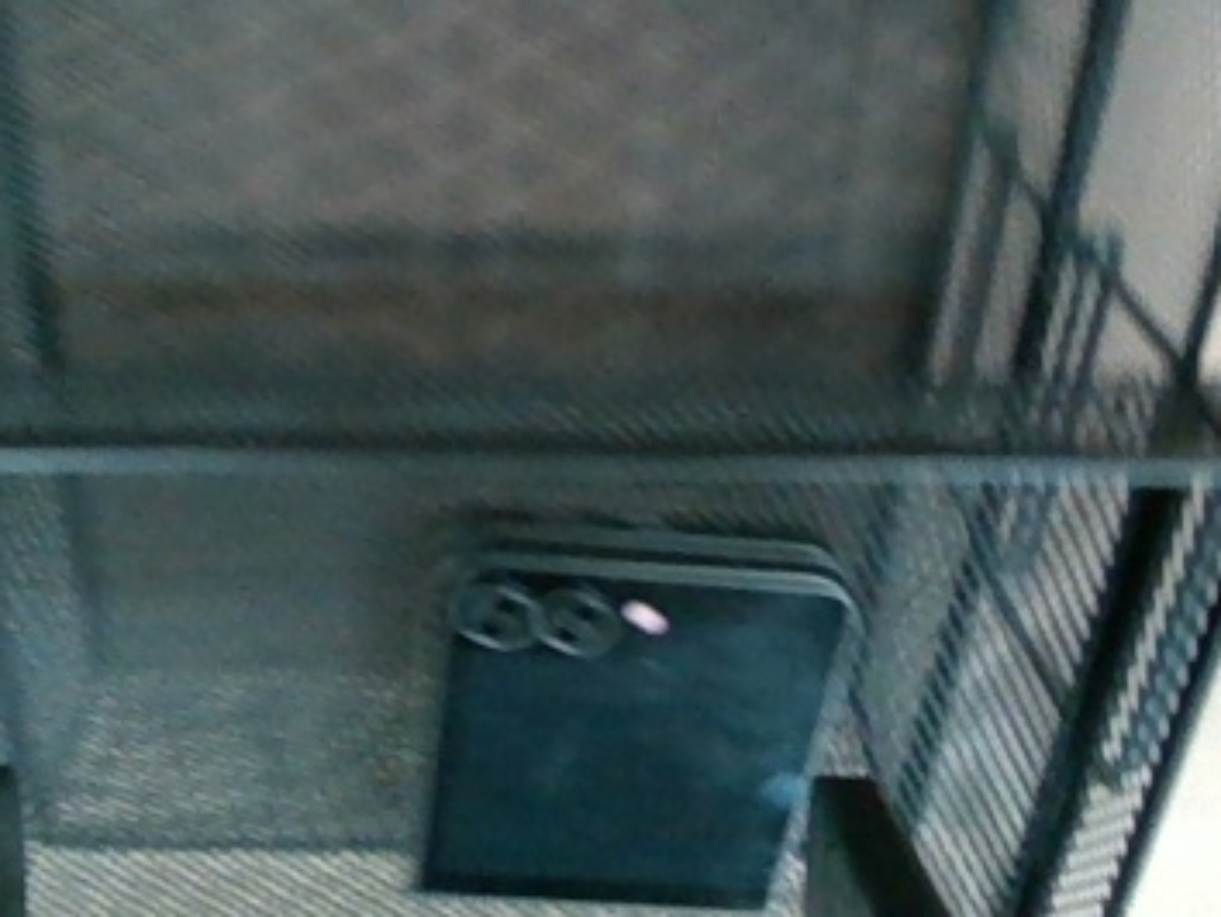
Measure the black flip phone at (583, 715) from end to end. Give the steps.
True size ≈ 7.0 cm
Edges: (444, 707), (820, 729)
Size in the image = sqrt((820 - 444)^2 + (729 - 707)^2) = 377 px
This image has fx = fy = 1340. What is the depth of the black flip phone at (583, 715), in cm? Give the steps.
Distance from the camera = focal length * true size / size in the image = 1340 * 7.0 / 377 = 24.9 cm
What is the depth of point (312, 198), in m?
0.338
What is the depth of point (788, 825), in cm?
25.7
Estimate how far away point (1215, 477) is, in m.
0.195
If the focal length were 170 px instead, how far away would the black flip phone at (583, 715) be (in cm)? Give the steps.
Distance from the camera = focal length * true size / size in the image = 170 * 7.0 / 377 = 3.2 cm
